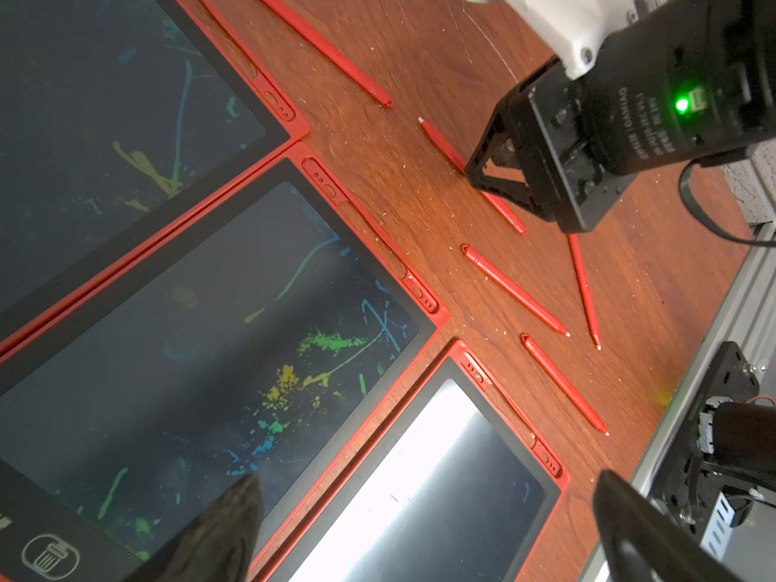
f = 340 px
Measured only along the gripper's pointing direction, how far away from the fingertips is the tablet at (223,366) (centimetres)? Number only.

7.9

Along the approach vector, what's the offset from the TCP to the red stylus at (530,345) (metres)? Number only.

0.152

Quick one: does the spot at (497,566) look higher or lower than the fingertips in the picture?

Lower

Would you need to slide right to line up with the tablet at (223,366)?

No

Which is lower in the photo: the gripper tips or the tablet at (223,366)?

The gripper tips

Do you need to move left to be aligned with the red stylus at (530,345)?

No

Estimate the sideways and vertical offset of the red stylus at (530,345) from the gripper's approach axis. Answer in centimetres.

right: 7.6 / down: 6.6

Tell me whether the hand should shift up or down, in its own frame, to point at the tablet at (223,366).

down

